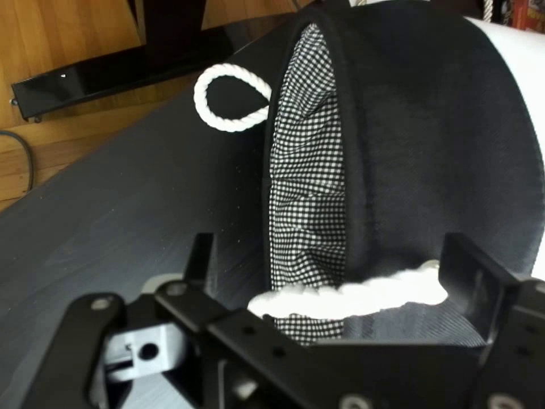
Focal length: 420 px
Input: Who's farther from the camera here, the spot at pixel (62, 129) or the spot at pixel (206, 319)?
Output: the spot at pixel (62, 129)
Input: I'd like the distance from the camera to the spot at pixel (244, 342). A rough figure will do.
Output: 87 mm
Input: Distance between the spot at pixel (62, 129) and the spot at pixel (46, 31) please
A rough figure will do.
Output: 232 mm
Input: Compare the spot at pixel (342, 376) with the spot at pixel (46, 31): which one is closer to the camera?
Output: the spot at pixel (342, 376)
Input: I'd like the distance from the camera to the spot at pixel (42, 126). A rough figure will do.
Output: 893 mm
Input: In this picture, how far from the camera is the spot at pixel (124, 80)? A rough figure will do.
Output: 827 mm
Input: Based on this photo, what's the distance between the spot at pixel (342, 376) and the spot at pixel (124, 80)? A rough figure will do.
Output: 861 mm
